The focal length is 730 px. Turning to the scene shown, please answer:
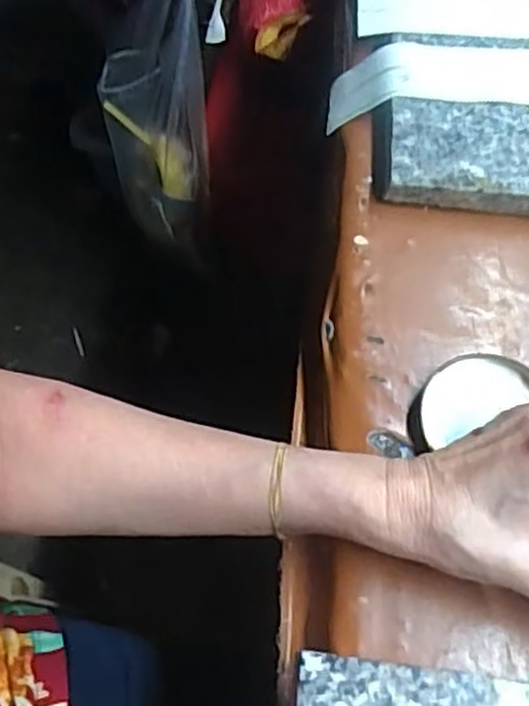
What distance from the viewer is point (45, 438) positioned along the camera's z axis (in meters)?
0.34

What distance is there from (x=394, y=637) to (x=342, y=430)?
0.10 meters

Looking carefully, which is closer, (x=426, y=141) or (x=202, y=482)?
(x=202, y=482)

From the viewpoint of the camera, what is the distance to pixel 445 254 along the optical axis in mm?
449

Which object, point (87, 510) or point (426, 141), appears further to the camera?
point (426, 141)

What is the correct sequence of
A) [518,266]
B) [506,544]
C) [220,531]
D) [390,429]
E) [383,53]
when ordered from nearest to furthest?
1. [506,544]
2. [220,531]
3. [390,429]
4. [518,266]
5. [383,53]

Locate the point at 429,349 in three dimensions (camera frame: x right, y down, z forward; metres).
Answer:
(0.092, -0.002, 0.416)

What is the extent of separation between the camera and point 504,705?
1.055 feet

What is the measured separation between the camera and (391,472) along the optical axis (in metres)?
0.35

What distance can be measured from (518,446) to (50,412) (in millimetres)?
211

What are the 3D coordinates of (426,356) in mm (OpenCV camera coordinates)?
(89, 1, 413)

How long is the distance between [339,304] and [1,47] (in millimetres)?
1040

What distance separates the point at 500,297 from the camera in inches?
17.02

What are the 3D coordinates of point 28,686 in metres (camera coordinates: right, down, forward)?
(-0.144, 0.202, 0.449)

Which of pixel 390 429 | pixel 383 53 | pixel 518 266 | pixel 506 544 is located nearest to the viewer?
pixel 506 544

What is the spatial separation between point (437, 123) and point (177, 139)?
1.286 feet

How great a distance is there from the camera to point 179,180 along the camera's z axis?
796mm

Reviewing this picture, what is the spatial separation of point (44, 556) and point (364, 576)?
0.73 metres

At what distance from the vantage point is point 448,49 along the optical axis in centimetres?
49.2

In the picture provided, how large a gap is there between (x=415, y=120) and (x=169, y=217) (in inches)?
17.01

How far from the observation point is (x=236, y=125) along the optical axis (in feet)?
2.57

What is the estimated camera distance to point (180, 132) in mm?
775

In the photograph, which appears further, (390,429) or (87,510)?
(390,429)
